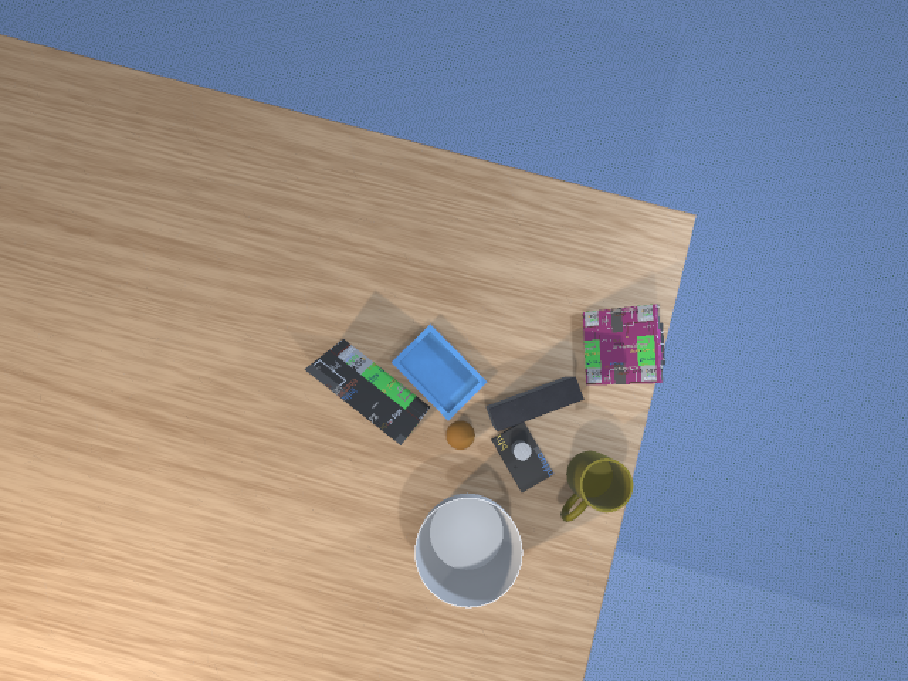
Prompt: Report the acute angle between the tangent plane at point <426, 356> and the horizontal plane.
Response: 0 deg

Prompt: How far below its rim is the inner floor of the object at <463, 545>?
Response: 10.7 centimetres

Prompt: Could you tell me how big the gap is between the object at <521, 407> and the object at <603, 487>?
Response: 7.5 centimetres

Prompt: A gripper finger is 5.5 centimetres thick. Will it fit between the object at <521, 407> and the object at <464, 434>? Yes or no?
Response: no

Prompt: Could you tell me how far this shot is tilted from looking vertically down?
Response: 4 deg

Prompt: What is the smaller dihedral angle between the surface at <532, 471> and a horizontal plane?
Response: 0 deg

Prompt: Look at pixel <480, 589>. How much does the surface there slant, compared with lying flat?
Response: 83 deg

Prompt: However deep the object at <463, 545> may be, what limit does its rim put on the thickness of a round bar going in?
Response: 12.9 centimetres

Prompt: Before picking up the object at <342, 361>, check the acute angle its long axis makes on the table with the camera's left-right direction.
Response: 38 deg

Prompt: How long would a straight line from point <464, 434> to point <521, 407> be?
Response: 9.3 centimetres

